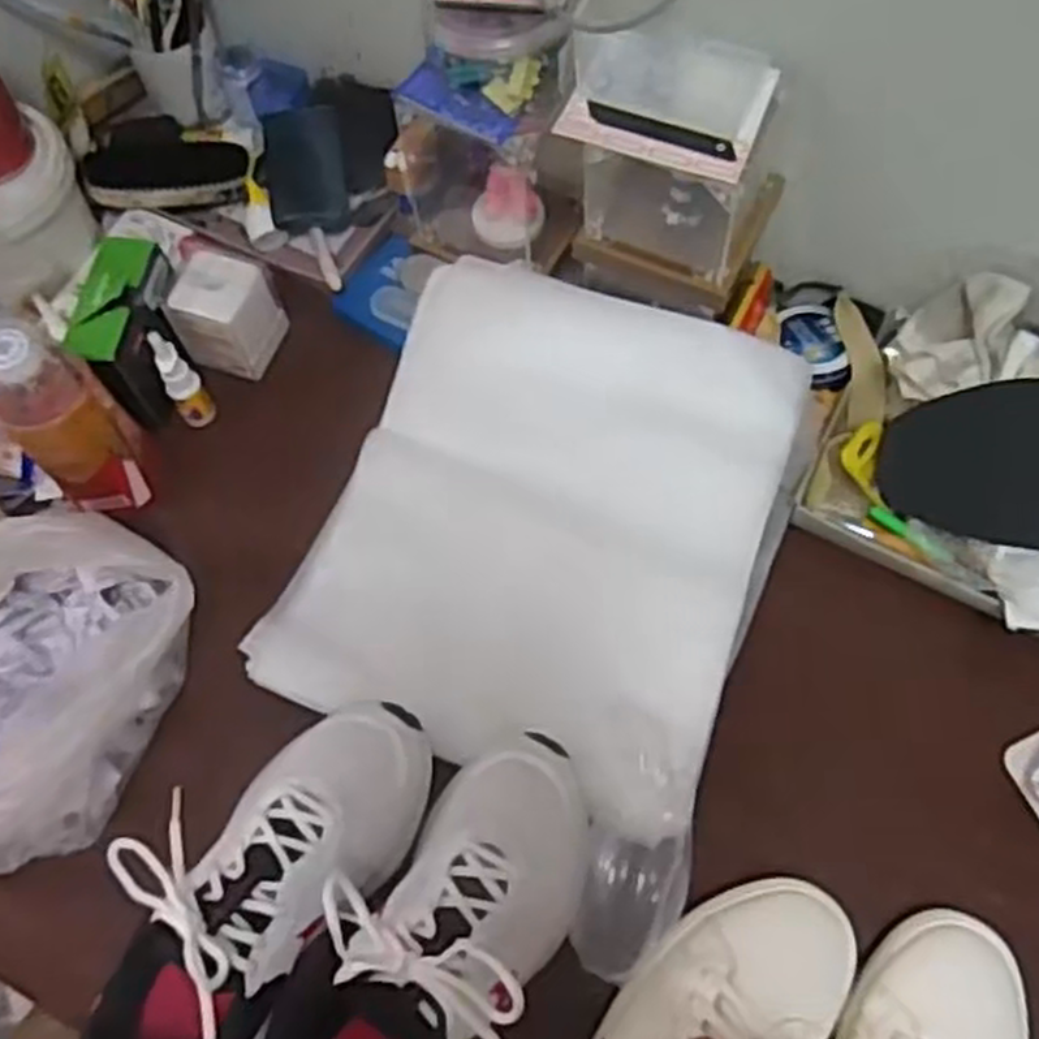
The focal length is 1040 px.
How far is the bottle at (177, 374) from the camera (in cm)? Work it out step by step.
Endpoints: (153, 330), (205, 427)
Actual size ≈ 8.4 cm
Size in pixels = √((205 − 153)² + (427 − 330)²) = 110 px
Depth = focal length × actual size / size in pixels = 1040 × 8.4 / 110 = 79.4 cm
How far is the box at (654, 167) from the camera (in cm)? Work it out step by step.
Endpoints: (712, 39), (712, 307)
Actual size ≈ 18.4 cm
Size in pixels = 307 − 39 = 268 px
Depth = focal length × actual size / size in pixels = 1040 × 18.4 / 268 = 71.4 cm
